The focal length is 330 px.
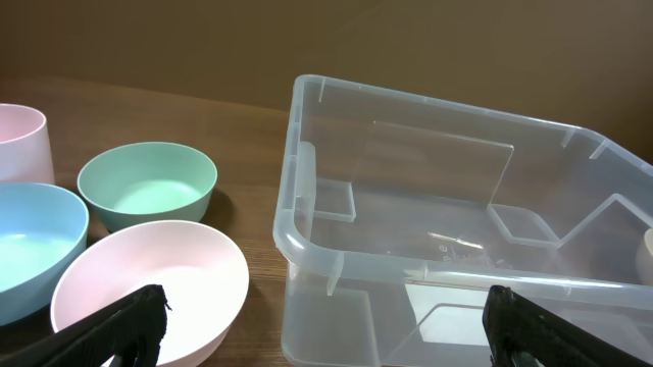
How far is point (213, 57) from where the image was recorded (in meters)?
0.547

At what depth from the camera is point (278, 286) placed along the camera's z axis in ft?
0.957

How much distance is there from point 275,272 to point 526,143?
14.11 inches

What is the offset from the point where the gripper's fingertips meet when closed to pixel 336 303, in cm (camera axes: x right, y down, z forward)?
(0.6, 3.6, 9.8)

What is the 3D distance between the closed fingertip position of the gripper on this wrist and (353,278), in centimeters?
6.9

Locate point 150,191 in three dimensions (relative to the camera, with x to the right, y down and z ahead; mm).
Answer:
(-192, 7, 358)

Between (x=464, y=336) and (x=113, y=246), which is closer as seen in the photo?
(x=464, y=336)

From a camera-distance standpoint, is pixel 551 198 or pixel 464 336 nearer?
pixel 464 336

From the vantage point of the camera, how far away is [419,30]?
1.794 ft

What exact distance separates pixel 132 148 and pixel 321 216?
0.213m

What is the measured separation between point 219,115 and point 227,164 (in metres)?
0.150

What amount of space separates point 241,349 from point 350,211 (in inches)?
7.81

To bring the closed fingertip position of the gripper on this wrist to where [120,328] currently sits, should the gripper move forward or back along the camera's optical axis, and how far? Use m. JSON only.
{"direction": "back", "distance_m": 0.020}

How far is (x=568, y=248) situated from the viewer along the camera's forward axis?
404mm

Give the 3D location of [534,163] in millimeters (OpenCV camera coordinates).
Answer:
(282, -28, 449)

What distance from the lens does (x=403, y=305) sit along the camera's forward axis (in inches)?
7.67

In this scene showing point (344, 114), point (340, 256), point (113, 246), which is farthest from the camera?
point (344, 114)

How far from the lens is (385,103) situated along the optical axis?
38.3cm

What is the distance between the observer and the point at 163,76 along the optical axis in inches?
21.97

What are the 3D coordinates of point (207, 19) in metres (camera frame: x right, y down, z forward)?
(-0.187, -0.256, 0.512)

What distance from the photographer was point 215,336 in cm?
19.7

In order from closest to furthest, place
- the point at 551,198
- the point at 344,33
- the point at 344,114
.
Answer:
the point at 344,114 → the point at 551,198 → the point at 344,33

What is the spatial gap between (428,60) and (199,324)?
0.538m

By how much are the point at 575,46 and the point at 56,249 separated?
80.1 cm

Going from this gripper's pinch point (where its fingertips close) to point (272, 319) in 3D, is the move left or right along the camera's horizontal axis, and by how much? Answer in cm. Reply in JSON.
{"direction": "left", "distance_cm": 4.3}

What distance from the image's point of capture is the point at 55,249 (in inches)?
10.91

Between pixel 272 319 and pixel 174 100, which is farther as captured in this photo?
pixel 174 100
